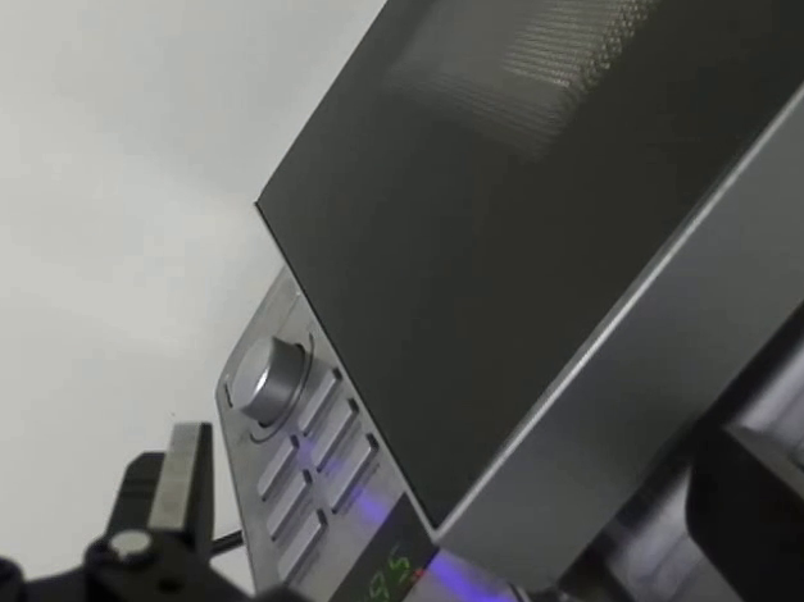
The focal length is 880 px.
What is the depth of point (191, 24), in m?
0.352
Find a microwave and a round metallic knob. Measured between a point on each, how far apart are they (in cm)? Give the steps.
Microwave: pixel (677, 81), depth ≈ 16.5 cm
Round metallic knob: pixel (267, 375), depth ≈ 30.9 cm
Gap in the image plane ≈ 9.9 cm
Depth gap = 30.9 - 16.5 = 14.4 cm
Distance = sqrt(gap in the image plane^2 + depth gap^2) = sqrt(9.9^2 + 14.4^2) = 17.5 cm
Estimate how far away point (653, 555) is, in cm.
17.4
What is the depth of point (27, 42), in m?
0.346
